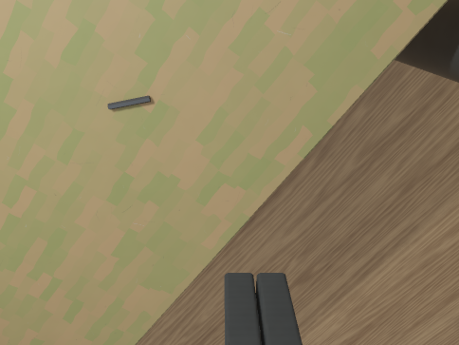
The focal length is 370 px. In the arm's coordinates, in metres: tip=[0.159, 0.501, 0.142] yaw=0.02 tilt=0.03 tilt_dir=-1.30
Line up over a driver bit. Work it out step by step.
Driver bit: pixel (129, 103)
Where the gripper would land: (232, 111)
Offset right in the picture ≈ -0.085 m
Offset up in the picture ≈ 0.010 m
Picture right, in the arm's axes = (cos(yaw), sin(yaw)) = (cos(0.02), sin(0.02)) = (1.000, 0.020)
Picture up, in the arm's axes = (-sin(yaw), cos(yaw)) = (-0.020, 1.000)
Move = offset right * picture right + offset up * picture up = -0.085 * (1.000, 0.020) + 0.010 * (-0.020, 1.000) = (-0.085, 0.008) m
Goal = tip + move = (0.159, 0.501) + (-0.085, 0.008) = (0.074, 0.509) m
Length of the move = sqrt((-0.085)^2 + 0.008^2) = 0.085 m
Lined up to begin with (within 0.02 m)? 0.085 >= 0.02, so no
